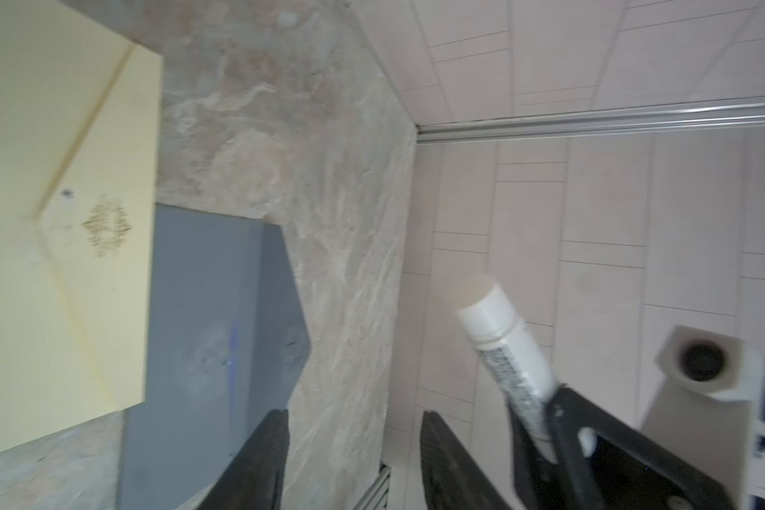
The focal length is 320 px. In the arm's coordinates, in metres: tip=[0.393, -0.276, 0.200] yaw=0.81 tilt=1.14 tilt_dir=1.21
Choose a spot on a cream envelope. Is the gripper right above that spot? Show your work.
Cream envelope: pixel (36, 91)
Where the gripper would land: (50, 326)
Error right in the picture ≈ 0.003 m
Error up in the picture ≈ 0.116 m
Picture right, in the arm's axes = (cos(yaw), sin(yaw)) = (cos(0.81), sin(0.81)) = (0.689, 0.724)
Picture up, in the arm's axes = (-sin(yaw), cos(yaw)) = (-0.724, 0.689)
Move = error right · picture right + error up · picture up = 0.003 · (0.689, 0.724) + 0.116 · (-0.724, 0.689) = (-0.082, 0.082) m
Target = tip + move = (0.393, -0.276) + (-0.082, 0.082) = (0.311, -0.194) m
Length of the move = √((-0.082)² + 0.082²) = 0.116 m
Lined up (within 0.02 m)? 0.116 ≥ 0.02, so no
